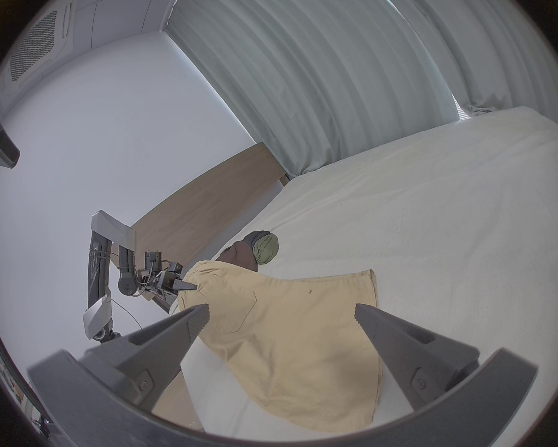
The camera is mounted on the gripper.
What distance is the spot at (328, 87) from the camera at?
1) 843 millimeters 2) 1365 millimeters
1
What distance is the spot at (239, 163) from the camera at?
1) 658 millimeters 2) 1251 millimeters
2
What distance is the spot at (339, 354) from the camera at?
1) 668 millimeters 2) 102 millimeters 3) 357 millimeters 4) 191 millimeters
4
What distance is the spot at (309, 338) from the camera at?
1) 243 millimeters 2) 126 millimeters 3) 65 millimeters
1
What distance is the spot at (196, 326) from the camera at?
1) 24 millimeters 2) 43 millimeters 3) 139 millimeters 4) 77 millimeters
4
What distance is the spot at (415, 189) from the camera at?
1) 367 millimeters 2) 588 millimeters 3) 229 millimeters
1
